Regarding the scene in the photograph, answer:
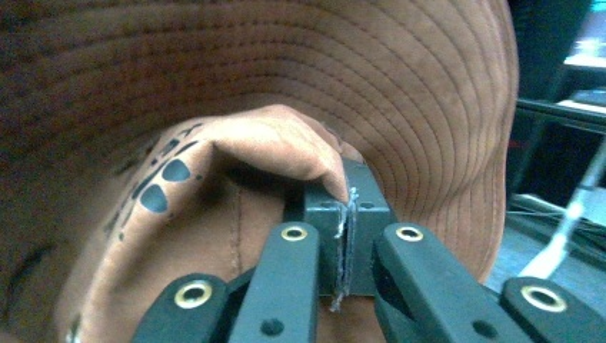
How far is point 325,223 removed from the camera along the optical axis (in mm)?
86

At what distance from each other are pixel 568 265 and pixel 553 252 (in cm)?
7.2

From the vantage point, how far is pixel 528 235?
1558mm

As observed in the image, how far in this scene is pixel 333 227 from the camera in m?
0.087

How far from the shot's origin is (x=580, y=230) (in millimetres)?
1612

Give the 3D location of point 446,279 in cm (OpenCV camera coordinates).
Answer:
(2.8, 2.1, 6.1)

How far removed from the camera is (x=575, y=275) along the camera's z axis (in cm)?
134.7

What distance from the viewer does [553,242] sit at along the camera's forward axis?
141.8 cm

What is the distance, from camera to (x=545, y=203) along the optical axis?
1.763 metres

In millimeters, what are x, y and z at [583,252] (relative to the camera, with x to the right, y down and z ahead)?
(1345, 388, 1475)

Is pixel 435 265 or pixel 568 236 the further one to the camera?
pixel 568 236

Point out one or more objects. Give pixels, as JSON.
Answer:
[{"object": "hat", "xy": [286, 86]}]

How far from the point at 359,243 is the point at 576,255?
6.295 feet

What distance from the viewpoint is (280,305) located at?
0.055m

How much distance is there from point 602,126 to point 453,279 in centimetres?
100.2

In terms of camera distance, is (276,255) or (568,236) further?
(568,236)

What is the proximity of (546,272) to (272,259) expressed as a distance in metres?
1.711
